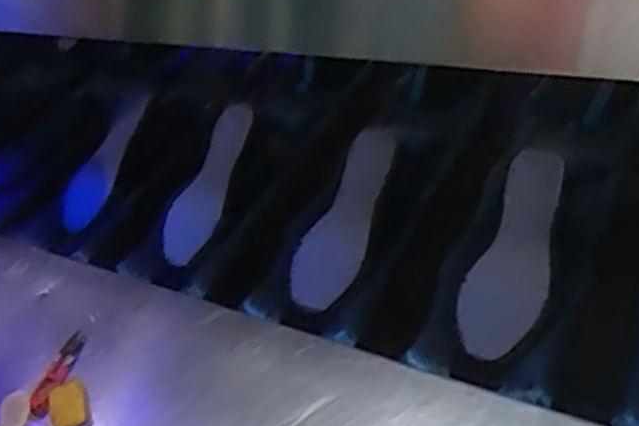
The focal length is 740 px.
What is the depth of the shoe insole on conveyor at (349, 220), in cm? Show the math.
Endpoints: (393, 135), (302, 309)
True span ≈ 22.3 cm
Span in pixels = √((393 - 302)² + (309 - 135)²) = 196 px
Depth = focal length · true span / span in pixels = 740 · 22.3 / 196 = 84.2 cm
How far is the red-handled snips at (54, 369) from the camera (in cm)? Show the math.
Endpoints: (82, 332), (31, 416)
True span ≈ 10.2 cm
Span in pixels = √((82 - 31)² + (416 - 332)²) = 98 px
Depth = focal length · true span / span in pixels = 740 · 10.2 / 98 = 77.0 cm
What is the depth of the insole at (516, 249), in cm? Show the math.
Endpoints: (560, 154), (476, 359)
True span ≈ 22.1 cm
Span in pixels = √((560 - 476)² + (359 - 154)²) = 222 px
Depth = focal length · true span / span in pixels = 740 · 22.1 / 222 = 73.7 cm
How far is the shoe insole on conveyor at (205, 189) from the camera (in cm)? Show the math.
Endpoints: (251, 109), (167, 262)
True span ≈ 22.6 cm
Span in pixels = √((251 - 167)² + (262 - 109)²) = 175 px
Depth = focal length · true span / span in pixels = 740 · 22.6 / 175 = 95.6 cm
